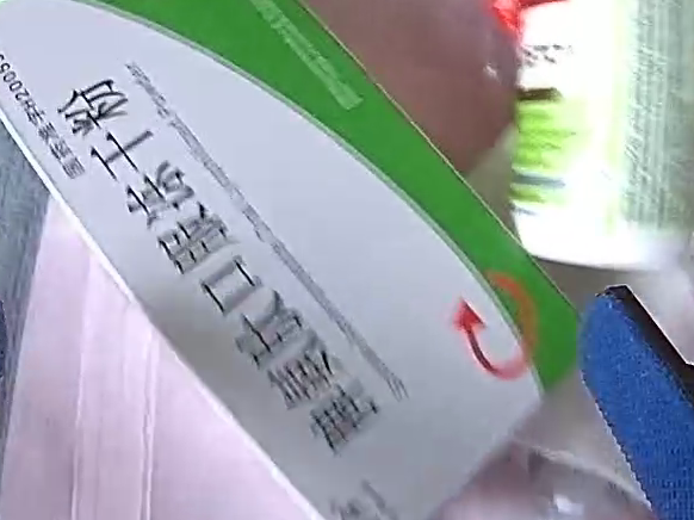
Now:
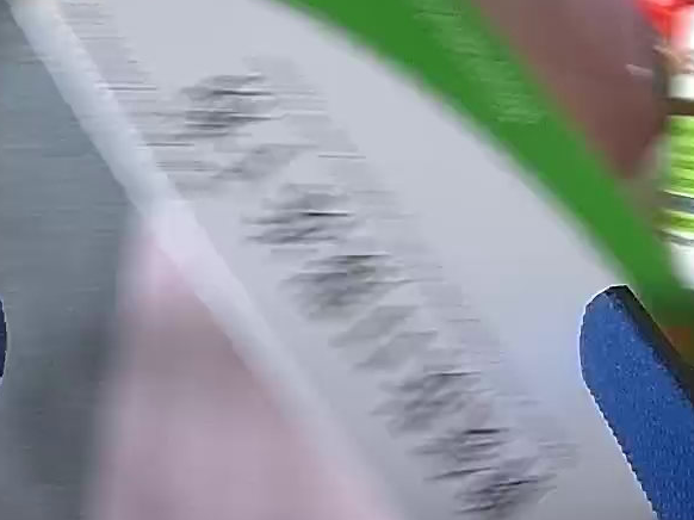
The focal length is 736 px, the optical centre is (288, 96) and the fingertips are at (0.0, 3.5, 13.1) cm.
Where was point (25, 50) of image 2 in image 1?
out of view
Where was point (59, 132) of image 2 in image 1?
out of view
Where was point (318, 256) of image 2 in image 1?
[175, 217]
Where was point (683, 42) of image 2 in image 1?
[523, 39]
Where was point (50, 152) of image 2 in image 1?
out of view
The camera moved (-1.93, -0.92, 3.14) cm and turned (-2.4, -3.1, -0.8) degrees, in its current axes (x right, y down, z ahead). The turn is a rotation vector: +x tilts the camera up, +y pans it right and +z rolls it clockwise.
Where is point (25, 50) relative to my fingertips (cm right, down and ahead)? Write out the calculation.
Match in image 1: out of view, so can't triangulate
Estimated depth ~ 15.0 cm
Right of the camera ~ -5.6 cm
Down from the camera ~ -1.0 cm
Offset = (right, down, depth) - fingertips = (-5.6, -1.0, 15.0) - (0.0, 3.5, 13.1) = (-5.6, -4.5, 1.9) cm
Is that point where the fingertips would close? no
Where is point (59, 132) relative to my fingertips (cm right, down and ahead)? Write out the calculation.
Match in image 1: out of view, so can't triangulate
Estimated depth ~ 14.4 cm
Right of the camera = (x - centre x) * depth / focal length = (59 - 288) * 14.4 / 736 = -4.5 cm
Down from the camera = (y - centre y) * depth / focal length = (132 - 96) * 14.4 / 736 = 0.7 cm
Offset = (right, down, depth) - fingertips = (-4.5, 0.7, 14.4) - (0.0, 3.5, 13.1) = (-4.5, -2.8, 1.3) cm
Is that point where the fingertips would close? no
